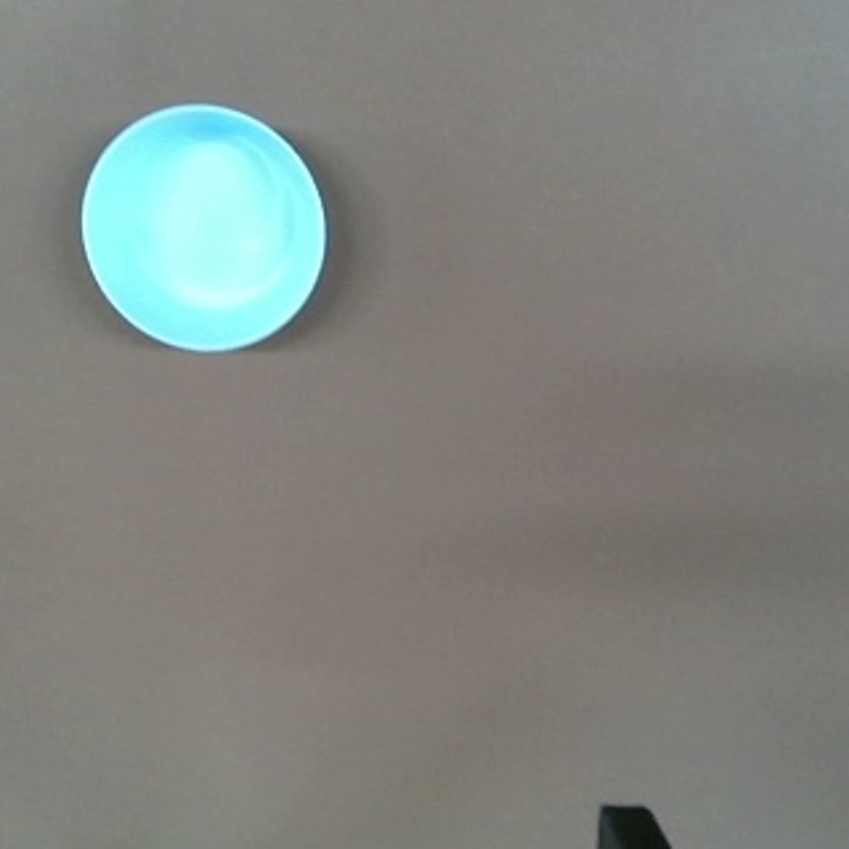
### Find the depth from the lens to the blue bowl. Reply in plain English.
Approximately 54.7 centimetres.

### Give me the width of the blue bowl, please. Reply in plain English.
My estimate is 12.2 centimetres.

